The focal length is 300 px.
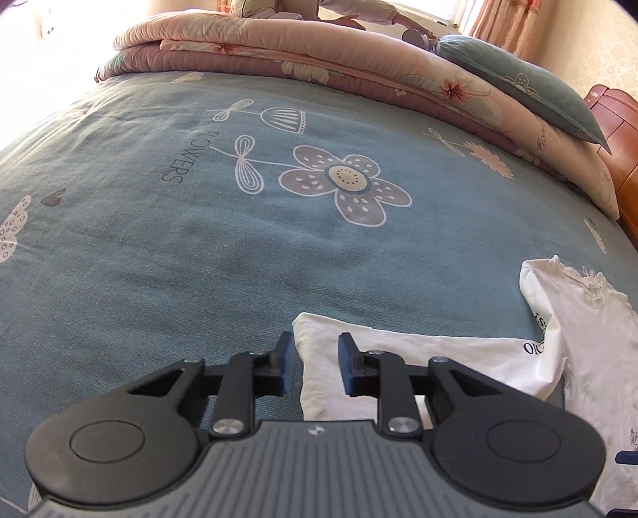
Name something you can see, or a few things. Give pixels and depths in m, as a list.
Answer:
- sleeve cuff (319, 339): 0.206 m
- pillow (518, 88): 0.640 m

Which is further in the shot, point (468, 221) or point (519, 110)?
point (519, 110)

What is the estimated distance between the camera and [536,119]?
0.632 metres

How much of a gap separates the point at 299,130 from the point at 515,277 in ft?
1.291

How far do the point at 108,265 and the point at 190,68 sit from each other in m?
0.711

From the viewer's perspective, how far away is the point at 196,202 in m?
0.292

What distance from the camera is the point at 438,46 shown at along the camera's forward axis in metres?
0.657

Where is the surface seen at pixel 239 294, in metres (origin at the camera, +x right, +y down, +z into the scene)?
(-0.062, 0.021, 0.236)

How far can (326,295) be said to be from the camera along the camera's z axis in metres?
0.254

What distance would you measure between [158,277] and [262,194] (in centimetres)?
14.9

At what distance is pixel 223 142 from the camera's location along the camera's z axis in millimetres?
377

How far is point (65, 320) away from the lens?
180 millimetres

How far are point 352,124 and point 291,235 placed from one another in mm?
336

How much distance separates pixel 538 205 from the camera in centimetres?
52.1

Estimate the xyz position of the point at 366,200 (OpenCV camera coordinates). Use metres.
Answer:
(0.063, -0.086, 0.362)

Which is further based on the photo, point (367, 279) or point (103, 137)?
point (103, 137)

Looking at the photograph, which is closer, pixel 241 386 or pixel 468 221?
pixel 241 386

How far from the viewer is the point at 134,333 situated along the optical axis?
0.633ft
